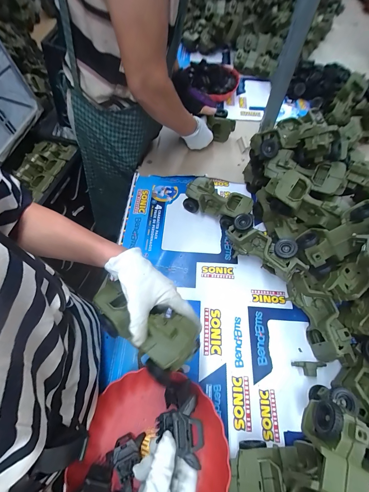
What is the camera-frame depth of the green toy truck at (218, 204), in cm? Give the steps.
Opposite edges: (186, 189), (253, 221)
Physical span across the view ~ 19.8 cm
Span in pixels = sqrt((253 - 186)**2 + (221 - 189)**2) = 74 px
Focal length ~ 230 px
Distance = focal length * physical span / span in pixels = 230 * 19.8 / 74 = 61.5 cm
